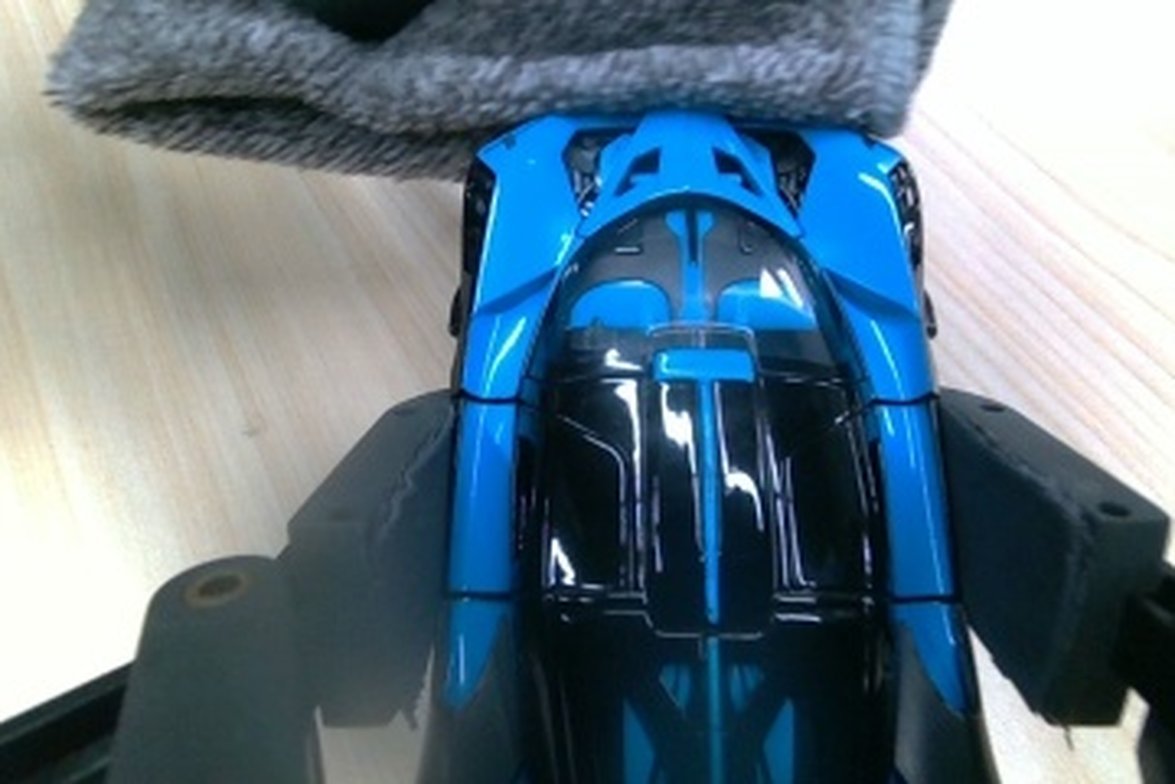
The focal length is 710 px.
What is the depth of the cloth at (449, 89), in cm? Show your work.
Physical span ≈ 13.5 cm
Endpoints: (47, 89), (915, 89)
Span in the image = 915 - 47 = 868 px
Distance = focal length × physical span / span in the image = 710 × 13.5 / 868 = 11.0 cm
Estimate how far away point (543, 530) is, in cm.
7.7
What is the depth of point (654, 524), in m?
0.074
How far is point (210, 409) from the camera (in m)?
0.172
